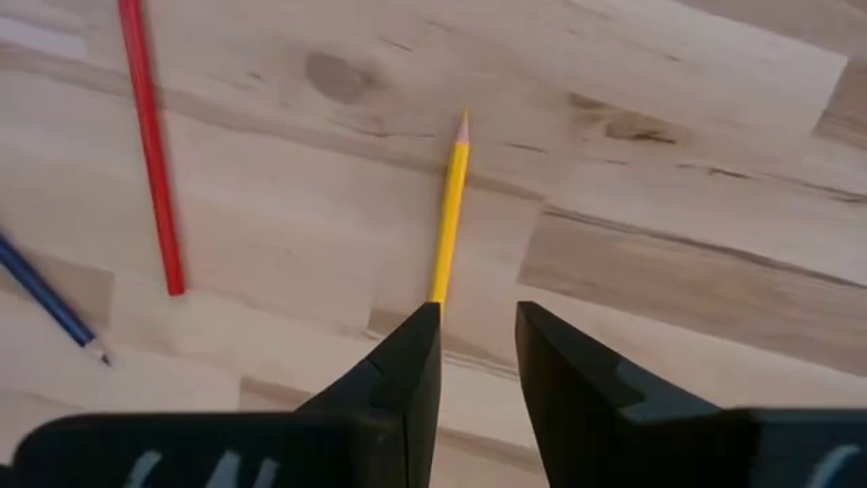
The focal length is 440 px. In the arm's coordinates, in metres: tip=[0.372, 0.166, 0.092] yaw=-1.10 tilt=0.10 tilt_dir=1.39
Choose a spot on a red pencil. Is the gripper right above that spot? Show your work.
Red pencil: pixel (160, 185)
Going straight down, the gripper lands at: (482, 222)
Gap right in the image ≈ -0.146 m
Gap up in the image ≈ 0.017 m
Image right, in the arm's axes = (cos(yaw), sin(yaw)) = (cos(-1.10), sin(-1.10)) = (0.454, -0.891)
Image up, in the arm's axes = (-sin(yaw), cos(yaw)) = (0.891, 0.454)
Move = gap right * image right + gap up * image up = -0.146 * (0.454, -0.891) + 0.017 * (0.891, 0.454) = (-0.051, 0.138) m
Target = tip + move = (0.372, 0.166) + (-0.051, 0.138) = (0.321, 0.304) m
Length of the move = sqrt((-0.051)^2 + 0.138^2) = 0.147 m
Lined up (within 0.02 m)? 0.147 >= 0.02, so no
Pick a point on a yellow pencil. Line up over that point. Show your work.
Yellow pencil: pixel (453, 191)
Going straight down, the gripper lands at: (482, 222)
Gap right in the image ≈ -0.013 m
Gap up in the image ≈ 0.014 m
Image right, in the arm's axes = (cos(yaw), sin(yaw)) = (cos(-1.10), sin(-1.10)) = (0.454, -0.891)
Image up, in the arm's axes = (-sin(yaw), cos(yaw)) = (0.891, 0.454)
Move = gap right * image right + gap up * image up = -0.013 * (0.454, -0.891) + 0.014 * (0.891, 0.454) = (0.007, 0.018) m
Target = tip + move = (0.372, 0.166) + (0.007, 0.018) = (0.379, 0.184) m
Length of the move = sqrt(0.007^2 + 0.018^2) = 0.019 m
Lined up before the move (within 0.02 m)? 0.019 < 0.02, so yes
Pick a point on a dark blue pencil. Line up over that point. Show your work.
Dark blue pencil: pixel (14, 259)
Going straight down, the gripper lands at: (482, 222)
Gap right in the image ≈ -0.225 m
Gap up in the image ≈ -0.020 m
Image right, in the arm's axes = (cos(yaw), sin(yaw)) = (cos(-1.10), sin(-1.10)) = (0.454, -0.891)
Image up, in the arm's axes = (-sin(yaw), cos(yaw)) = (0.891, 0.454)
Move = gap right * image right + gap up * image up = -0.225 * (0.454, -0.891) + (-0.020) * (0.891, 0.454) = (-0.120, 0.191) m
Target = tip + move = (0.372, 0.166) + (-0.120, 0.191) = (0.252, 0.357) m
Length of the move = sqrt((-0.120)^2 + 0.191^2) = 0.226 m
Lined up before the move (within 0.02 m)? 0.226 >= 0.02, so no
